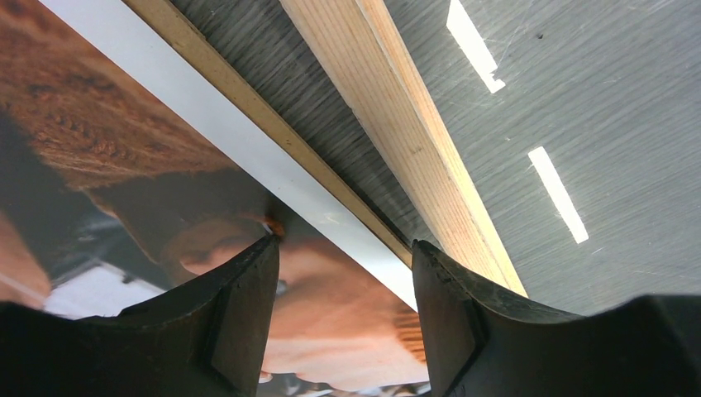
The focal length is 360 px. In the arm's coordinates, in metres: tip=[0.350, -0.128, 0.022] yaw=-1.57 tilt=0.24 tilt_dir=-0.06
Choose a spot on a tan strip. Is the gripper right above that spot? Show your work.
Tan strip: pixel (346, 28)
Going straight down, the gripper lands at: (344, 242)
Gap right in the image ≈ 0.002 m
Gap up in the image ≈ 0.083 m
Image right, in the arm's axes = (cos(yaw), sin(yaw)) = (cos(-1.57), sin(-1.57)) = (0.001, -1.000)
Image up, in the arm's axes = (-sin(yaw), cos(yaw)) = (1.000, 0.001)
Move = gap right · image right + gap up · image up = 0.002 · (0.001, -1.000) + 0.083 · (1.000, 0.001) = (0.083, -0.002) m
Goal = tip + move = (0.350, -0.128) + (0.083, -0.002) = (0.433, -0.130) m
Distance to move = √(0.083² + (-0.002)²) = 0.083 m
Lined up (within 0.02 m)? 0.083 ≥ 0.02, so no
